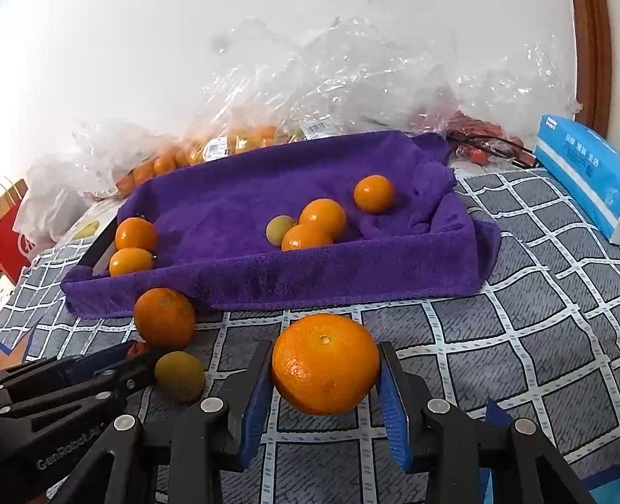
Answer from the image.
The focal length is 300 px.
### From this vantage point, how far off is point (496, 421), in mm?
~98 mm

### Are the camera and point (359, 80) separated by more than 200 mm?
Yep

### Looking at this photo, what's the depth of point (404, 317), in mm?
~157 mm

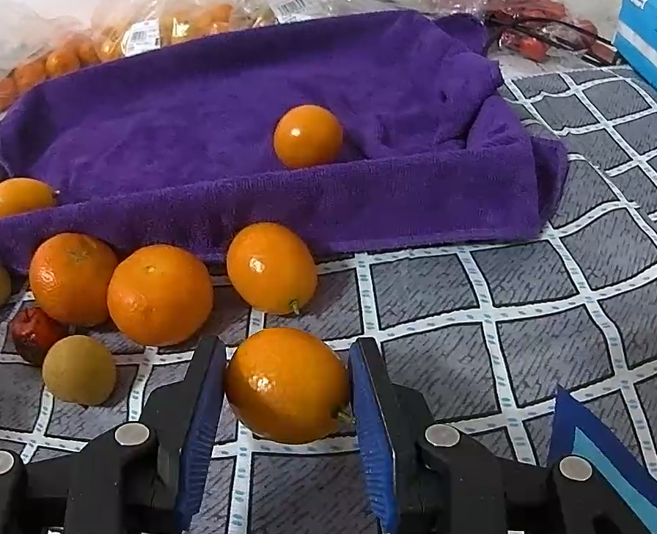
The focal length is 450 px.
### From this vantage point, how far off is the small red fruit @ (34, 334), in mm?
~153 mm

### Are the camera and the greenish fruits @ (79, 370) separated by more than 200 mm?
Nope

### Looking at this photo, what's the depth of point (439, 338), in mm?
~151 mm

